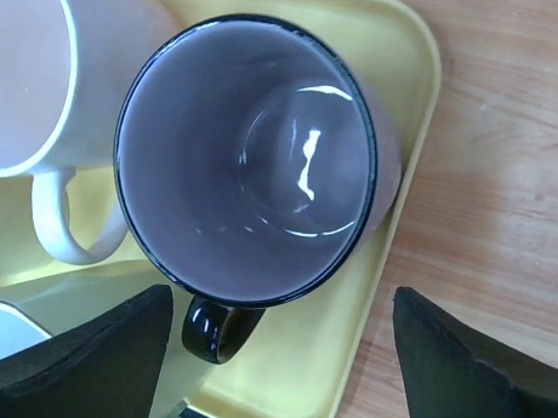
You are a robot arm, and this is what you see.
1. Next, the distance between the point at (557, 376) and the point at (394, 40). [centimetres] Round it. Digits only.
16
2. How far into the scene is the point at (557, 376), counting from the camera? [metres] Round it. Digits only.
0.08
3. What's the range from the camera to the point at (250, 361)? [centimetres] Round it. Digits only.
25
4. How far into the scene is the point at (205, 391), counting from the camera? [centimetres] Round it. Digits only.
26
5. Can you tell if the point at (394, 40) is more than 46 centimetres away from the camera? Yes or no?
No
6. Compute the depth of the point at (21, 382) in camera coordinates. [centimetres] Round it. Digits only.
8
